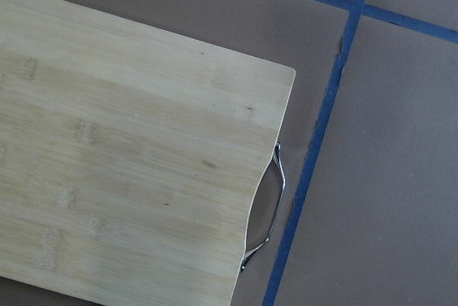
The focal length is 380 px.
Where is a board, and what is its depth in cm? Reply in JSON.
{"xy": [140, 128], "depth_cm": 32.1}
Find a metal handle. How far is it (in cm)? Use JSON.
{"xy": [277, 159], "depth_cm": 33.4}
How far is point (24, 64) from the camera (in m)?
0.32
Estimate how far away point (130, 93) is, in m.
0.32
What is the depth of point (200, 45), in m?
0.32
